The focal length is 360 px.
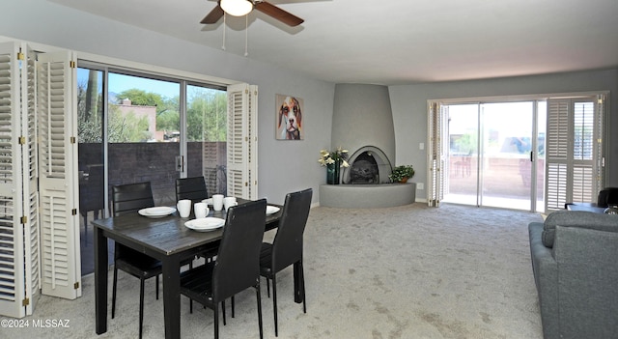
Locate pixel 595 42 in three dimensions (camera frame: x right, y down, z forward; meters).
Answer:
(3.22, -1.43, 4.07)

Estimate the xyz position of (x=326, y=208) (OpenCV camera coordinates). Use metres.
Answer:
(0.33, 0.71, 6.62)

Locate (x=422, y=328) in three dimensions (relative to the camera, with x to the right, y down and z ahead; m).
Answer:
(0.75, 1.06, 2.40)

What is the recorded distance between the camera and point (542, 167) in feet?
20.7

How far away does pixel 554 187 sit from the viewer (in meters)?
5.96

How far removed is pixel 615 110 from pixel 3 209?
764cm

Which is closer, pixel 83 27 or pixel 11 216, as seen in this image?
pixel 11 216

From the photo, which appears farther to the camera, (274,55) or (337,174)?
(337,174)

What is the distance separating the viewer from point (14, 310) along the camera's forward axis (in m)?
2.55

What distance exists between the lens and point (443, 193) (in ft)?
23.5

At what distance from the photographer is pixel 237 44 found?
4277 millimetres

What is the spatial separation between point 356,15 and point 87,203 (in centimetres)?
306

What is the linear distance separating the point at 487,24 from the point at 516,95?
3311mm

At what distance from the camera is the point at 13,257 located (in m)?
2.55

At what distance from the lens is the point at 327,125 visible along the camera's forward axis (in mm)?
6922

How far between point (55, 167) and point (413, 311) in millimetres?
2954

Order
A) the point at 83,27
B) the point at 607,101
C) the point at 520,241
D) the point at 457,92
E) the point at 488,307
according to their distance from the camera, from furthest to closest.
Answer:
the point at 457,92, the point at 607,101, the point at 520,241, the point at 83,27, the point at 488,307

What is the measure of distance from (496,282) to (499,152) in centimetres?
427

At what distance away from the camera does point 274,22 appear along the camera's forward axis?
3.48 metres

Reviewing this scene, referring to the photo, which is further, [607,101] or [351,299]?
[607,101]

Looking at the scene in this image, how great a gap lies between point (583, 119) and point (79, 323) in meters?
7.01

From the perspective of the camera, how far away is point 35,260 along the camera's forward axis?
274 cm

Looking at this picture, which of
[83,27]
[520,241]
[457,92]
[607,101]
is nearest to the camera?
[83,27]
